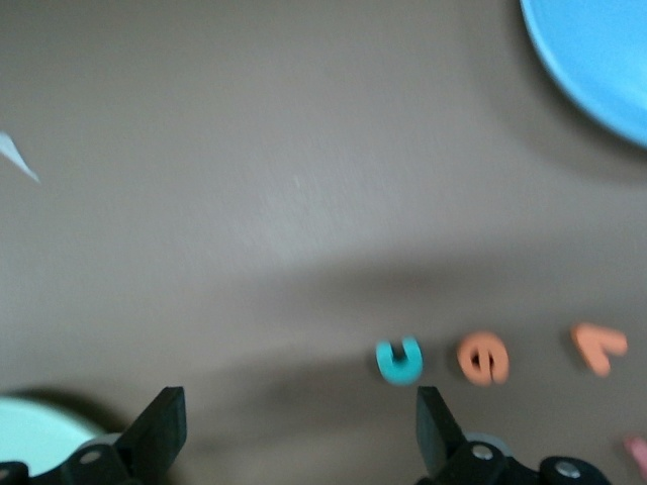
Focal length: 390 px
**Camera distance of the surface at 247,39 in inches? Format: JSON**
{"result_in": 9}

**How much distance lies between the surface at 247,39 and the surface at 494,113, point to point in inches? Format: JSON**
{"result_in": 6}

**the surface at 25,126 further than 21 in from cam
Format: JSON**
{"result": false}

**What's the range from the camera to the surface at 159,271 in inches? Format: JSON**
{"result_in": 9}

**Say the depth of the surface at 494,113. Answer in inches. Format: JSON**
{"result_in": 8}

**5 in — is the surface at 563,239 closer than that to the camera? Format: JSON**
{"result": false}

**How far are the surface at 21,425 and the surface at 563,239 from each other in inches? Format: JSON**
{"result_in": 13}

